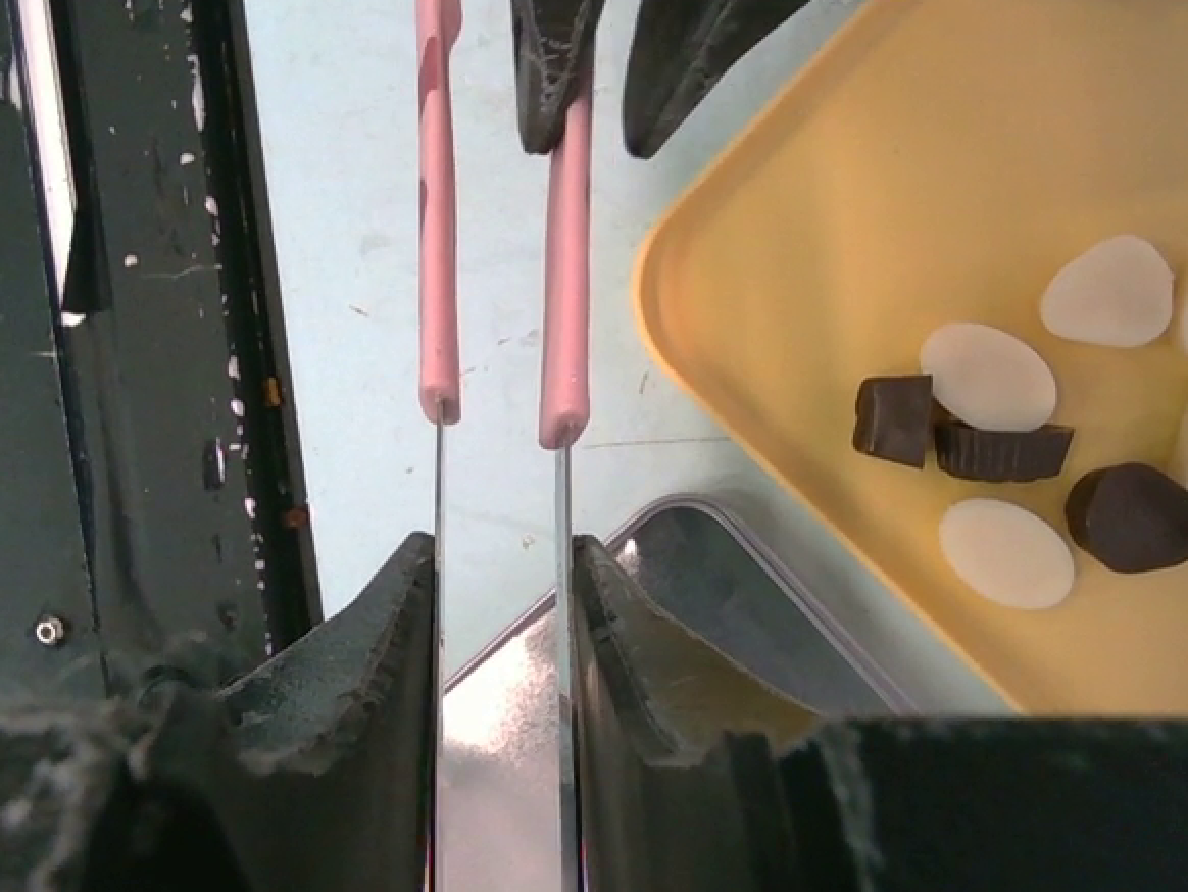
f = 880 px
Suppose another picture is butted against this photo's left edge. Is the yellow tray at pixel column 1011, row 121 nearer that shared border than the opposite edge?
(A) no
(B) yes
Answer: A
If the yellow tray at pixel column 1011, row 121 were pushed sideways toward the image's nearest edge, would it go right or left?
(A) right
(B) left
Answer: A
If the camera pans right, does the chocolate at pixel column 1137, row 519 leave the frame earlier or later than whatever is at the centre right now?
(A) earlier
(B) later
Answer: B
